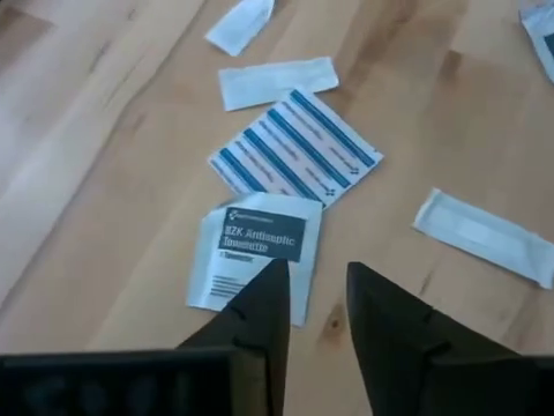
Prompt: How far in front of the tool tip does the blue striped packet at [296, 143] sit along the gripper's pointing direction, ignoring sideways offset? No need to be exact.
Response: approx. 9cm

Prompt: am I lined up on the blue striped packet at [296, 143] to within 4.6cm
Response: yes

